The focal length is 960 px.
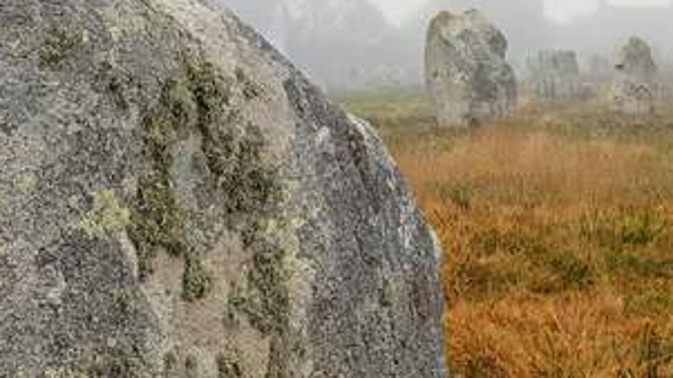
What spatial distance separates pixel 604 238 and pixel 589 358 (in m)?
3.24

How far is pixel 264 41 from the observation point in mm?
2100

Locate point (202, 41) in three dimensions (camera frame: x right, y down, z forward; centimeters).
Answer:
(-24, -27, 184)

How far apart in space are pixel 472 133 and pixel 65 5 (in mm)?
19243

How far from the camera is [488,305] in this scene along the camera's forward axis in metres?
5.75

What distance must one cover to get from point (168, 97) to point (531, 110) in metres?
30.7

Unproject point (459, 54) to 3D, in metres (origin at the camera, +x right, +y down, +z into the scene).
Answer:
(3.01, -3.24, 23.32)

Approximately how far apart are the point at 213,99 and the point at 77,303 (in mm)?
521

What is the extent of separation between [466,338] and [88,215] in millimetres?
3706

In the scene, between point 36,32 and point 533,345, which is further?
point 533,345

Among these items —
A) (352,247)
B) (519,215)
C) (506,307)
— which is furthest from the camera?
(519,215)

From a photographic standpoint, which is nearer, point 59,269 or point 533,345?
point 59,269

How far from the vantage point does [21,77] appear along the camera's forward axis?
56.6 inches

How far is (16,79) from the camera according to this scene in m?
1.44

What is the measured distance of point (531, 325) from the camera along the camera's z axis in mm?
5139

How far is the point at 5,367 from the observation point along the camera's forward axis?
1.31 metres

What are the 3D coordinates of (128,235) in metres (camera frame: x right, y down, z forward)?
(-0.31, 0.07, 1.50)

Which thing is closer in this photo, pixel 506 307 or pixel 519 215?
pixel 506 307

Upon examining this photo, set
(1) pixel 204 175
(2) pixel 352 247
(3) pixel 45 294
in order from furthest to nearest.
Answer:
(2) pixel 352 247, (1) pixel 204 175, (3) pixel 45 294

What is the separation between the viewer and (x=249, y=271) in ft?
5.69

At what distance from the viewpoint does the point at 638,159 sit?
12860mm

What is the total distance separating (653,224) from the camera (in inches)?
303

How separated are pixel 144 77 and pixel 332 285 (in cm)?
56
